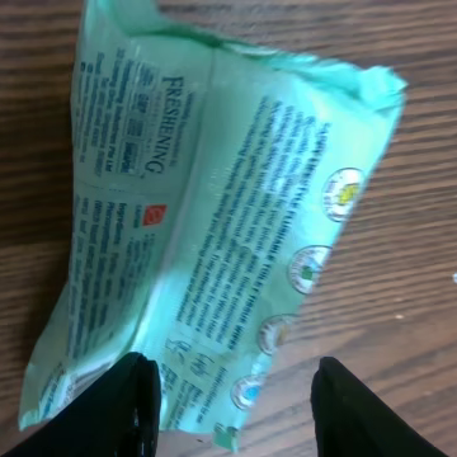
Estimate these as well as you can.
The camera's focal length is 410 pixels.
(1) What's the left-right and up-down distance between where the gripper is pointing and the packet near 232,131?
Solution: The offset is 0.1 centimeters right and 5.3 centimeters up.
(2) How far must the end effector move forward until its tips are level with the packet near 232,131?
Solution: The packet near 232,131 is 1.5 centimeters ahead.
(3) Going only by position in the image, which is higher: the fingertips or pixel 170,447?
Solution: In the image, the fingertips appear higher than pixel 170,447.
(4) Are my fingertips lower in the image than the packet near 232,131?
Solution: Yes.
